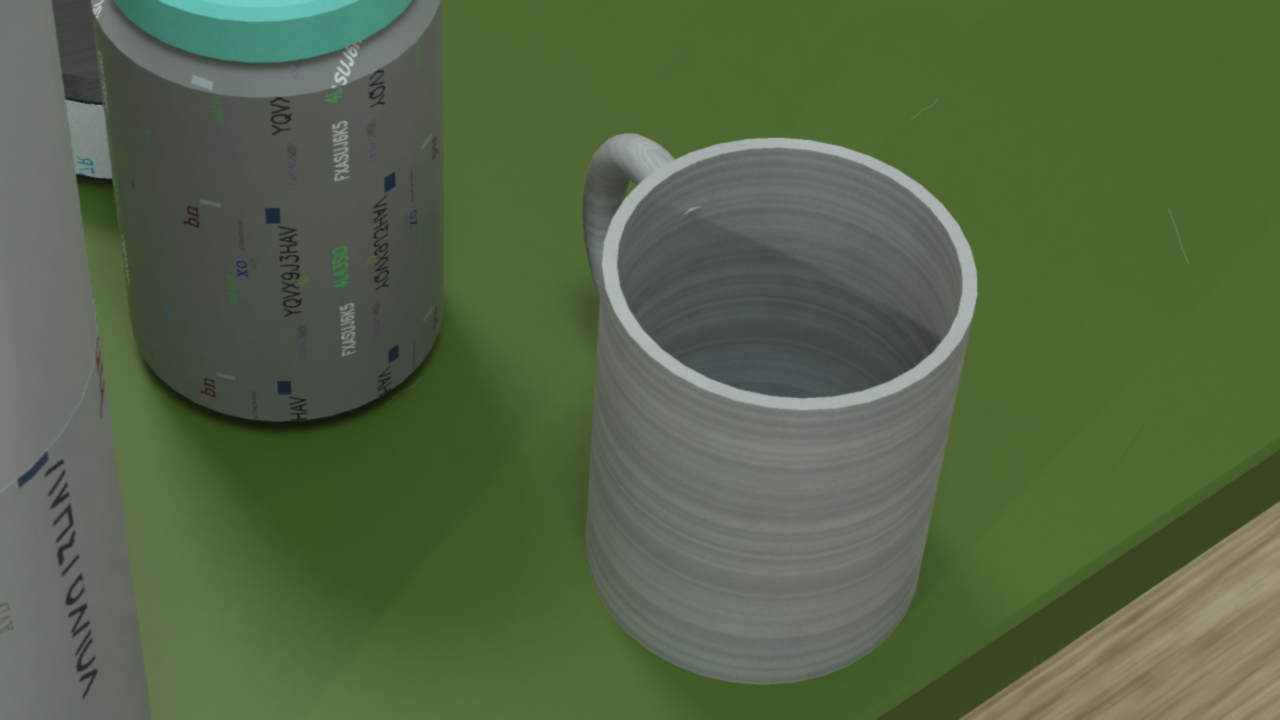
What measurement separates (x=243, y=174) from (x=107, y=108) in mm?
39

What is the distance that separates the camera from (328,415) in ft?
2.12

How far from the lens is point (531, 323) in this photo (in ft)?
2.22

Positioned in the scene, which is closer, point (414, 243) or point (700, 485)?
point (700, 485)

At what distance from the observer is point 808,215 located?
1.979 feet

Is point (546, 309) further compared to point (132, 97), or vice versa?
point (546, 309)

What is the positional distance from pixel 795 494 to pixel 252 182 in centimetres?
13.4

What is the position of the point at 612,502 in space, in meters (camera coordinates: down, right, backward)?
(0.031, -0.006, -0.593)

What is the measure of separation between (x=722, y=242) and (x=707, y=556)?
7.3cm

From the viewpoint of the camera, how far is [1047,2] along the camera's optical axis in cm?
76.8

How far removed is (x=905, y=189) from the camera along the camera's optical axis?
1.913ft

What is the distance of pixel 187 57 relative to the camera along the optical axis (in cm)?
56.9

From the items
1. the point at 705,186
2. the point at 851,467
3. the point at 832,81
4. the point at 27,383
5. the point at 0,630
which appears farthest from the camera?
the point at 832,81

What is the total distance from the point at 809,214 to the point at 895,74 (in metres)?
0.15

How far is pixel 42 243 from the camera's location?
41.7 centimetres

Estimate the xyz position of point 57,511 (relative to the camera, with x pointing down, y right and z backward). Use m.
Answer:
(0.025, -0.096, -0.454)

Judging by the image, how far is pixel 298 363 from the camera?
630mm

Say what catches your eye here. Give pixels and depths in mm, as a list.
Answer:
- mug (747, 480): 557 mm
